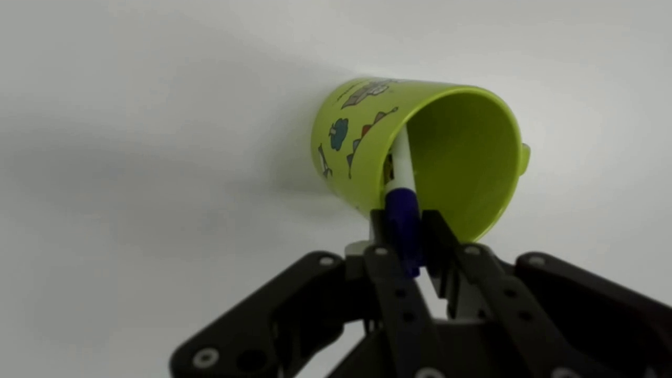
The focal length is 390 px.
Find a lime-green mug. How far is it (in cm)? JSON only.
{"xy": [470, 154], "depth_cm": 21.2}
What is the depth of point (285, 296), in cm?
10.2
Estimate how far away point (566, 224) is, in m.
0.36
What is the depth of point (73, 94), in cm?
19.0
